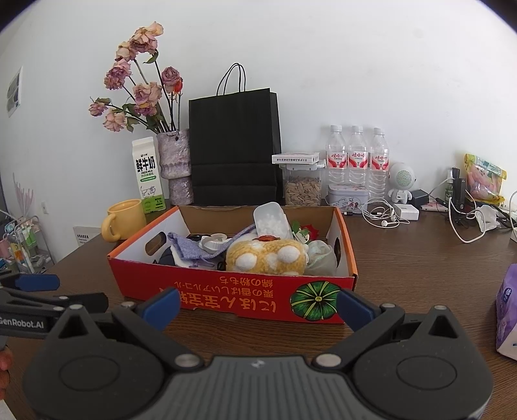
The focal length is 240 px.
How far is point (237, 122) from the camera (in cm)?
59.5
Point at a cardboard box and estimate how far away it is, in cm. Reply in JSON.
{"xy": [262, 296], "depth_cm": 26.0}
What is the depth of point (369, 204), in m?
0.62
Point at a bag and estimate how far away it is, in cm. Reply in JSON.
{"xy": [234, 133], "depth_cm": 61.0}
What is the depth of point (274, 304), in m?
0.26
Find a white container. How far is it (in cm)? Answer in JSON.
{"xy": [347, 197], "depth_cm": 57.9}
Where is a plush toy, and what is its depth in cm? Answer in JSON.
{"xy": [282, 256], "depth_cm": 27.6}
